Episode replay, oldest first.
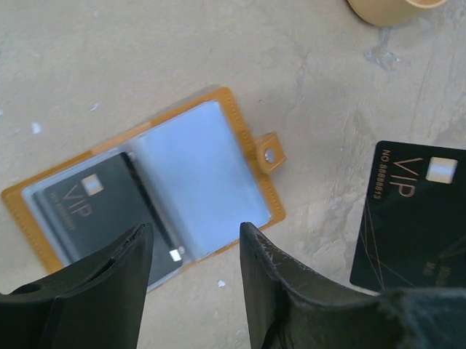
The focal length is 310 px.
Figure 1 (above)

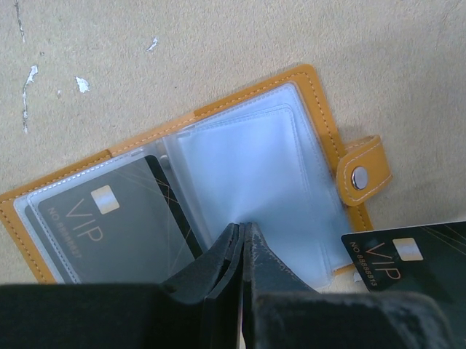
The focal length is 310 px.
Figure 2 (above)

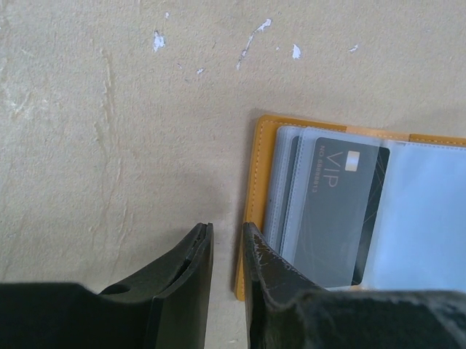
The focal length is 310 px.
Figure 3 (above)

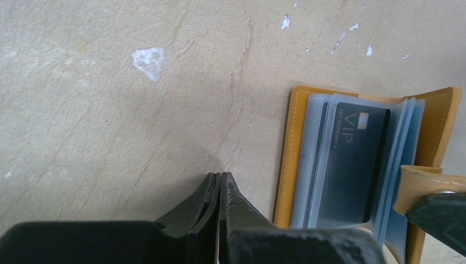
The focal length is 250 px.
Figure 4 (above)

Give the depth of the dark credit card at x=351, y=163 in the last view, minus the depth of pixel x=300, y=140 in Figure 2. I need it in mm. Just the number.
23
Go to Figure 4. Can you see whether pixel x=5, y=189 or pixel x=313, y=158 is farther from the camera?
pixel x=313, y=158
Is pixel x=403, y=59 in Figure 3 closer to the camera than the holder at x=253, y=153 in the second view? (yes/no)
No
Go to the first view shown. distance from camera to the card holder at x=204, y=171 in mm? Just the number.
208
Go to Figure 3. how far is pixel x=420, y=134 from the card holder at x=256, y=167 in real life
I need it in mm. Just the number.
115
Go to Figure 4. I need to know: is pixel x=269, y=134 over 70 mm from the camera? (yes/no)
Yes
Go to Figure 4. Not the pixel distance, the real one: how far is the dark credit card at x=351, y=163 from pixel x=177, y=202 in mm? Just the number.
117
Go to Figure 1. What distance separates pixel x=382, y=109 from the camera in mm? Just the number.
275
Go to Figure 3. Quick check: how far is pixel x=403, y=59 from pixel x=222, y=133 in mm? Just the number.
122
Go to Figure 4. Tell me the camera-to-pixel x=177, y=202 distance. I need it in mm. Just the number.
147
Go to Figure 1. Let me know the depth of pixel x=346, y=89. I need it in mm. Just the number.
261
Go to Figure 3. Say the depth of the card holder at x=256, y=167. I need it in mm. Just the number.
168
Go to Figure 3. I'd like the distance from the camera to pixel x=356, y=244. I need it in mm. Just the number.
184
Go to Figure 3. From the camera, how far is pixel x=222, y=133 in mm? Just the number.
161
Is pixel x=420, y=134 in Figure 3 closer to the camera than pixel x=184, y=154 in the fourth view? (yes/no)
No
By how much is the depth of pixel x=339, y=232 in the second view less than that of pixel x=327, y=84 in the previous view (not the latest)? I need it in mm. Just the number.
23
